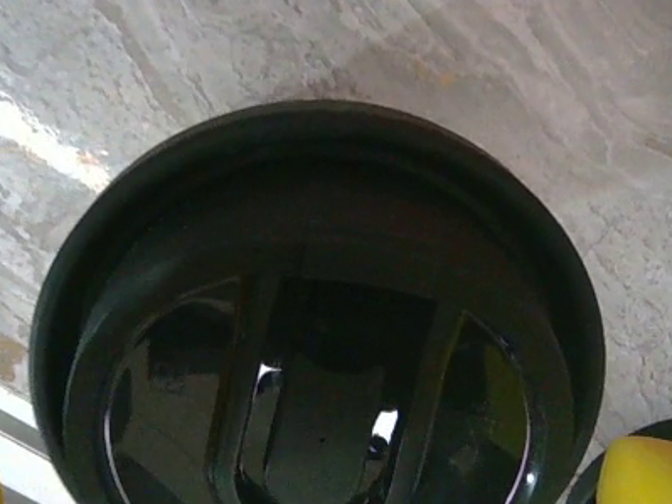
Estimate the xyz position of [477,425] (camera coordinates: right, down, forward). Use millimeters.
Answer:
(19, 23, 92)

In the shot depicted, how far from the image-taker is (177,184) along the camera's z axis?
0.297 feet

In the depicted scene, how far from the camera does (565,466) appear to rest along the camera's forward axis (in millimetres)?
97

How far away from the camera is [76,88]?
189 millimetres

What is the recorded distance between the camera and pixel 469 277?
0.265 ft

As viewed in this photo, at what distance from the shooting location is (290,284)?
80 millimetres

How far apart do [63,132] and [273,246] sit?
0.144m

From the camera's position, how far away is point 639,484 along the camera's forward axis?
0.291 feet

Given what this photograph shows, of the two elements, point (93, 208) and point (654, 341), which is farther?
point (654, 341)

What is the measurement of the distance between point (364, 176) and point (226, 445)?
4.1 cm

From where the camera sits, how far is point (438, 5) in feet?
0.612

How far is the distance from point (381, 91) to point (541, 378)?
0.125 m

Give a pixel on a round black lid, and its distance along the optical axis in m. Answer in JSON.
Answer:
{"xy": [317, 393], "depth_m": 0.087}

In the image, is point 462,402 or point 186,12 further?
point 186,12

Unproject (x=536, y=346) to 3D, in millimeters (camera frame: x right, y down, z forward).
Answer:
(25, 12, 86)

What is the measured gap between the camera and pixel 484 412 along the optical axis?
0.091 m

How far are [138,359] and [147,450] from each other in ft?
0.049

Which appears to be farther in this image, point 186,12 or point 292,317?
point 186,12
